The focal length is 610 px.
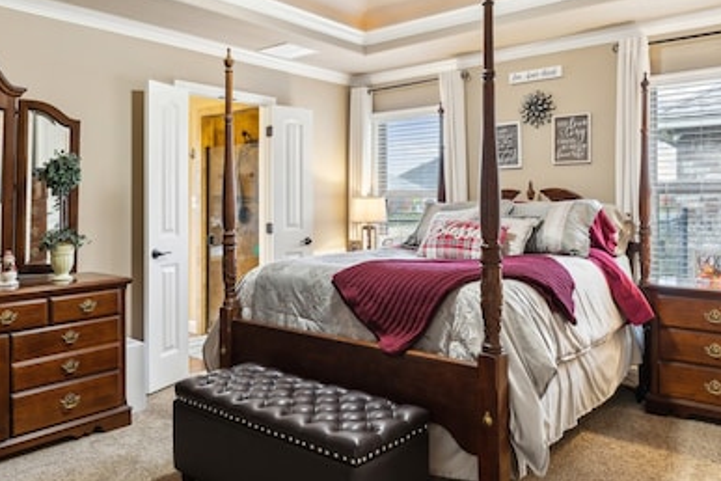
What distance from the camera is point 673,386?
12.0 ft

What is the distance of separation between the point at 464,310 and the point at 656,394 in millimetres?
1894

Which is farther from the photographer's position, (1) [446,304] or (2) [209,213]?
(2) [209,213]

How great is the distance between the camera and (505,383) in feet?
7.68

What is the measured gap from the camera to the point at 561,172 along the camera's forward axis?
466cm

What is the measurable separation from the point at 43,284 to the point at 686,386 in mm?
3651

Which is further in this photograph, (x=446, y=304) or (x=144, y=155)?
(x=144, y=155)

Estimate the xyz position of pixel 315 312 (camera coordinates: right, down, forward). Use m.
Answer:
(-0.22, 0.35, 3.03)

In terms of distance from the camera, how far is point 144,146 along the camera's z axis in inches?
161

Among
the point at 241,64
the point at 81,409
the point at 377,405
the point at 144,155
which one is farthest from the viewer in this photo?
the point at 241,64

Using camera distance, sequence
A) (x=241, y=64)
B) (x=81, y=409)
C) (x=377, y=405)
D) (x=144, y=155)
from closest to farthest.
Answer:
(x=377, y=405) → (x=81, y=409) → (x=144, y=155) → (x=241, y=64)

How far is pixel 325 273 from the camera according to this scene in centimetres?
309

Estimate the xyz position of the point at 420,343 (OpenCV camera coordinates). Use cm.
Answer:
(25, 43, 263)

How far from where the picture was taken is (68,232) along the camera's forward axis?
349 cm

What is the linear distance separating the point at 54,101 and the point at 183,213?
114 cm

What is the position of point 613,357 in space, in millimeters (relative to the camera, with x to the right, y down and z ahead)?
(1367, 621, 3403)

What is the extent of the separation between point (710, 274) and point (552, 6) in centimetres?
199

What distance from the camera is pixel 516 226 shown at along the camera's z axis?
12.8 feet

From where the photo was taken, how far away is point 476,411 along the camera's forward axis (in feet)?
7.83

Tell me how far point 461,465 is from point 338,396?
550 mm

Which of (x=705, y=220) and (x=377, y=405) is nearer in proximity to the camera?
(x=377, y=405)

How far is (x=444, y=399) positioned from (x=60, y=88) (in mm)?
3017

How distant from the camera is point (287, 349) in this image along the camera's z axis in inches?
121
